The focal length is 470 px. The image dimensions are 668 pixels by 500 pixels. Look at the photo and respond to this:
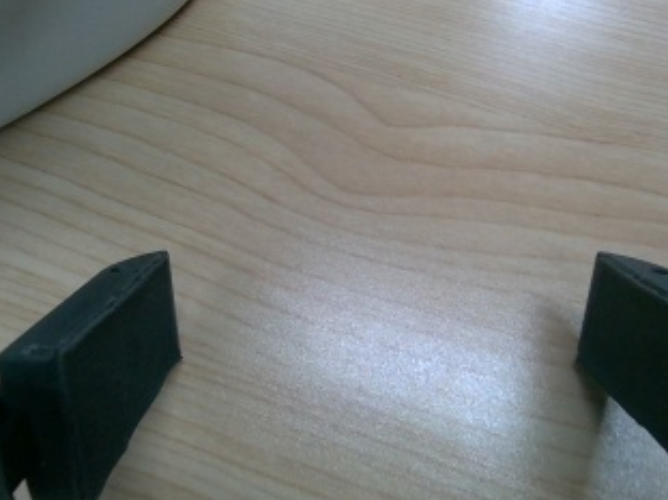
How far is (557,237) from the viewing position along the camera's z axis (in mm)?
112

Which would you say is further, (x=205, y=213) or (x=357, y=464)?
(x=205, y=213)

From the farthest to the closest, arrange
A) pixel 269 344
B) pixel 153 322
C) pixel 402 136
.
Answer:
pixel 402 136 > pixel 269 344 > pixel 153 322

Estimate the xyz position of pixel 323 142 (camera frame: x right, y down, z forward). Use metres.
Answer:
(-0.003, -0.029, 0.127)

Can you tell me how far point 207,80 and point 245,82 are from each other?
12mm

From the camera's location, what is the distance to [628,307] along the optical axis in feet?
0.24

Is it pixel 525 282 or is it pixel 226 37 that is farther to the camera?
pixel 226 37

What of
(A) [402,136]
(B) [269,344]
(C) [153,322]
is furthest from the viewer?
(A) [402,136]

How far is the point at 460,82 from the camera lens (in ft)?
0.45

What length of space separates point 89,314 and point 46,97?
0.09m

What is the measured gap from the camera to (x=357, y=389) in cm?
9.6

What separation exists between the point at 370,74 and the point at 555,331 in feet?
0.29

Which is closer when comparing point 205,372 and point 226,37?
point 205,372

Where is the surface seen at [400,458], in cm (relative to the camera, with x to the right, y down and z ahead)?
(1.3, 4.0, 9.0)

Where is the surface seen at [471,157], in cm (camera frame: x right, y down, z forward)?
(3.7, -2.5, 12.4)

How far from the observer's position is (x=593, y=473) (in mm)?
89

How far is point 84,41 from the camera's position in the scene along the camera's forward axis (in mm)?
128

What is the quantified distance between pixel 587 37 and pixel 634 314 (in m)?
0.11

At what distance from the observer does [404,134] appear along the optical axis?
0.13 m

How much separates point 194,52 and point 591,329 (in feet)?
0.43

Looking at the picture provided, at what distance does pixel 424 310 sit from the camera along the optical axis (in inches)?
4.11

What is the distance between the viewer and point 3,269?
11.0 centimetres

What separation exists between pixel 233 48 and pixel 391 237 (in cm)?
8.1
